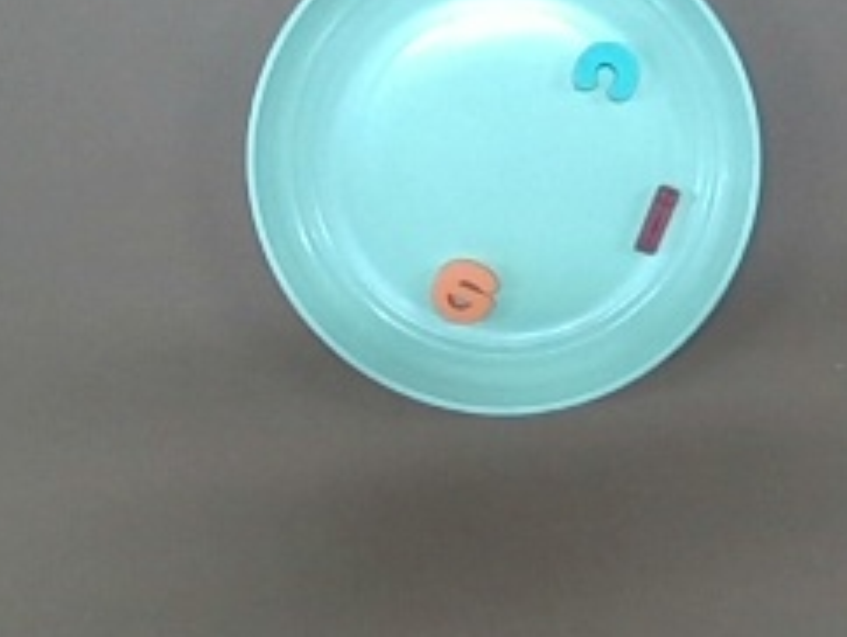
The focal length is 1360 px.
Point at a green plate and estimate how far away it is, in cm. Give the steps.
Pixel: (439, 124)
Opposite edges: (250, 159), (757, 159)
Size in pixels = 757 - 250 = 507 px
True size ≈ 19.6 cm
Distance = focal length * true size / size in pixels = 1360 * 19.6 / 507 = 52.6 cm
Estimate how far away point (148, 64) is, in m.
0.543
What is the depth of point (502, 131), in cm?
54.1
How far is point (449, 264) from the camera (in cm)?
54.4
